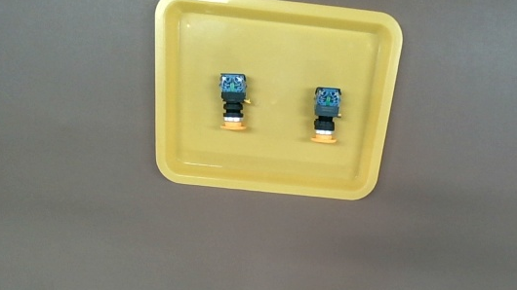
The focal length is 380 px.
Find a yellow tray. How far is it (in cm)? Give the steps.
Position in the image: (292, 49)
Endpoints: (156, 84), (389, 106)
Span in pixels = sqrt((389 - 156)^2 + (106 - 84)^2) = 234 px
Real span: about 32.9 cm
Distance = focal length * real span / span in pixels = 380 * 32.9 / 234 = 53.4 cm
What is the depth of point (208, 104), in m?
0.561
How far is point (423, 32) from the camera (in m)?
0.527
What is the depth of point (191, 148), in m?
0.582
